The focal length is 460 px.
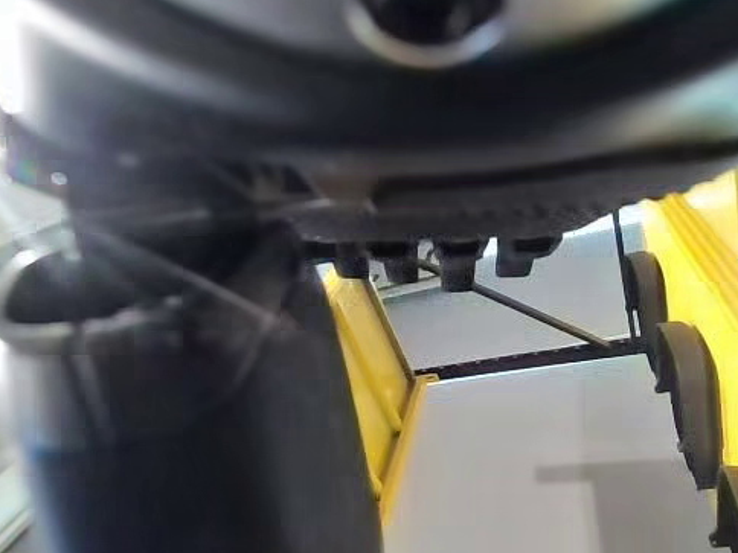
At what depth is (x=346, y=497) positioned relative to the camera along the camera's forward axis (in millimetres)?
62

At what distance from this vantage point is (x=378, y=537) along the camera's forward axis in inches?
2.75

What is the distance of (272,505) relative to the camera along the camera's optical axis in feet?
0.178

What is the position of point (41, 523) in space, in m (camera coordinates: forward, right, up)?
(0.051, -0.037, -0.028)

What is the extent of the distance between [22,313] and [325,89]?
3.9 centimetres

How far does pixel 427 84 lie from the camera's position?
0.167 feet

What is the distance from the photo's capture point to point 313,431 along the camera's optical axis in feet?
0.193

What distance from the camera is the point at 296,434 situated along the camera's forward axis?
0.057 m

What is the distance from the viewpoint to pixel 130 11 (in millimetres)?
71

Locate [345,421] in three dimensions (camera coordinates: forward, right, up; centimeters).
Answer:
(6.5, -0.3, -2.1)

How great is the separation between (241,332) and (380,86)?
0.031 meters

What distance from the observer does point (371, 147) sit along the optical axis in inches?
2.04

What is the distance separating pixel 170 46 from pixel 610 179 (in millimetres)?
64

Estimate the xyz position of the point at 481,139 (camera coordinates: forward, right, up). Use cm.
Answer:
(5.2, 1.2, 1.5)

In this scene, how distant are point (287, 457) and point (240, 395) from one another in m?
0.010

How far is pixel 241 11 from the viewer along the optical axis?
2.75 inches

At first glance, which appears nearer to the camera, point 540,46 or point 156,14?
point 540,46

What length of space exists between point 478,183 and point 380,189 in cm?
1.2
